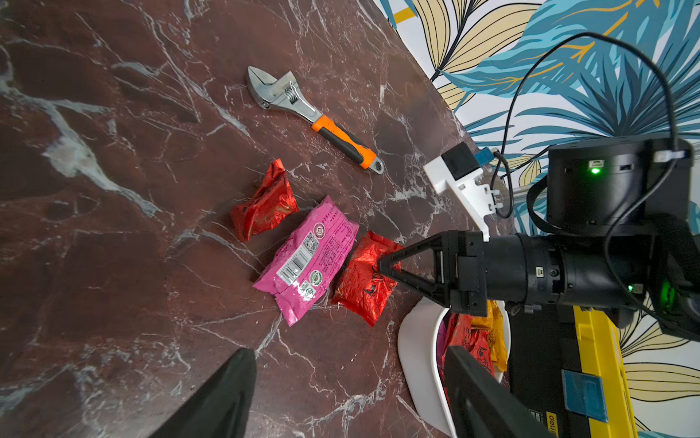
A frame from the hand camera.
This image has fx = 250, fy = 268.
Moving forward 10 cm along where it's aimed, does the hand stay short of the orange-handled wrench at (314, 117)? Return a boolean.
True
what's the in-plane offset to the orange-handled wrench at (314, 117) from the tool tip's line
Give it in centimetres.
Aligning the claw with the orange-handled wrench at (314, 117) in the end effector's frame takes 4.0 cm to the left and 5.7 cm up.
